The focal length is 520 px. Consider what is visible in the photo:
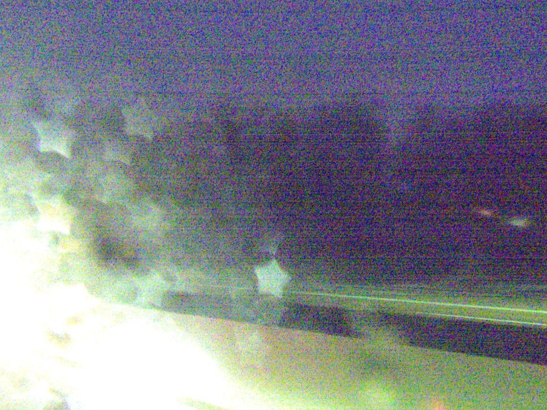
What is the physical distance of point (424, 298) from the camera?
19.3 meters

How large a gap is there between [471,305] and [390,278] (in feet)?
62.4

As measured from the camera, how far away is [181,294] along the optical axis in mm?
7860

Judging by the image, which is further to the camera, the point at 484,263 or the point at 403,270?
the point at 403,270

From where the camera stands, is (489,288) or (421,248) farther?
(421,248)

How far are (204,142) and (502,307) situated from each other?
199ft

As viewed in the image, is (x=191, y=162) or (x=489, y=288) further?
(x=191, y=162)

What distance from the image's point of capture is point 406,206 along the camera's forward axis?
1544 inches

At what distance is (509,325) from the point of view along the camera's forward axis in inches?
496

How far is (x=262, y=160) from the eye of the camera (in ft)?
203

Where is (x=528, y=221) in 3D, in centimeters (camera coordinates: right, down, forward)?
(1786, 112, 3545)

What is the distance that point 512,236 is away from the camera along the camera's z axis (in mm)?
34807

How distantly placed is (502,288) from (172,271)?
34.5 metres

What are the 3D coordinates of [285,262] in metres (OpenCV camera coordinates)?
(1.09, 4.89, 44.90)

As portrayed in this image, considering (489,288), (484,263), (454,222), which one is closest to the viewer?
(489,288)

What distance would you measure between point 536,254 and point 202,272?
29.8 meters

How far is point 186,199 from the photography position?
7691cm

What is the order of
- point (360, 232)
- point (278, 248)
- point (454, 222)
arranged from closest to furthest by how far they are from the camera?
point (454, 222), point (360, 232), point (278, 248)

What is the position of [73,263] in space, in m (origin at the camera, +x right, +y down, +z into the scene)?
(-24.92, 7.09, 64.99)

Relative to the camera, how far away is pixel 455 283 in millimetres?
29867

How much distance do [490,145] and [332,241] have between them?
47.4 feet

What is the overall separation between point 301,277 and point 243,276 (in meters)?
6.42

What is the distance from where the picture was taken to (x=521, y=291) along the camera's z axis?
27019 millimetres
